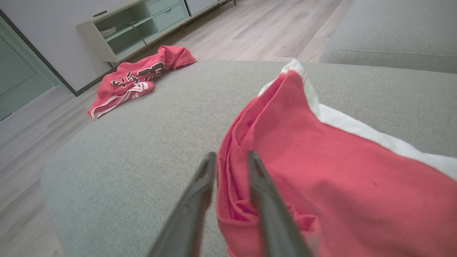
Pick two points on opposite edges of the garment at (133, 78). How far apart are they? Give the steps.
True size ≈ 28.0 cm
Opposite edges: (96, 98), (189, 50)
Size in pixels = √((189 - 96)² + (98 - 50)²) = 105 px
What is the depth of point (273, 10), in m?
1.929
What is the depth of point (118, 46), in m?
1.678
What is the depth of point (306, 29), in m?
1.363
